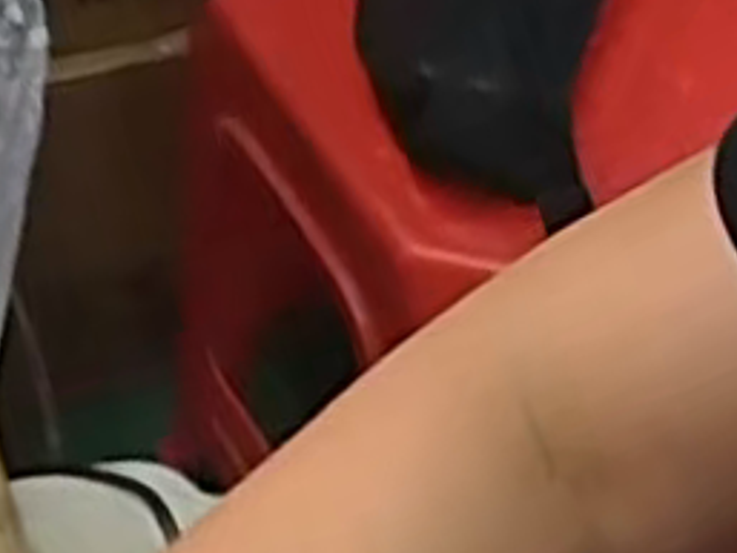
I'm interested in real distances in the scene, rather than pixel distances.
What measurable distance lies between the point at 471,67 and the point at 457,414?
43.0 centimetres

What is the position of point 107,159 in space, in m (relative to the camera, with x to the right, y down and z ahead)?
(-0.164, -0.074, 1.113)

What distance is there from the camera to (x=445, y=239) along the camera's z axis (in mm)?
794

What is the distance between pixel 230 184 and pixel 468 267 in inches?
16.76

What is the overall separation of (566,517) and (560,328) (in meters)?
0.042

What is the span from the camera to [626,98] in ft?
2.772

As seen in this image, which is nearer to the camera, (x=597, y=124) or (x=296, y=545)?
(x=296, y=545)

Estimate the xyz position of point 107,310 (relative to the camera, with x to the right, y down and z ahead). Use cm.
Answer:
(-17.3, 2.2, 118.7)

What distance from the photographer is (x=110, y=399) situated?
48.08 inches

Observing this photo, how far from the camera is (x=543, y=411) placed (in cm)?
37.5

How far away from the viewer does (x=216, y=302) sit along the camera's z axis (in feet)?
4.042

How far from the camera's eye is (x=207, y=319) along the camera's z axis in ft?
4.053

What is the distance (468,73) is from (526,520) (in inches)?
17.09

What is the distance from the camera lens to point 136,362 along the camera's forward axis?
122.1 centimetres

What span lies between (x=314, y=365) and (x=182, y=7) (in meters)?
0.323

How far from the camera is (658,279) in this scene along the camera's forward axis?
357mm

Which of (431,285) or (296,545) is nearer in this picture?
(296,545)

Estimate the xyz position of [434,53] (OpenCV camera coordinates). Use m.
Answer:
(0.030, -0.101, 0.791)

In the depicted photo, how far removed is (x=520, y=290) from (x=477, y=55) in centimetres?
41.2

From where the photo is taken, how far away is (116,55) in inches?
42.42
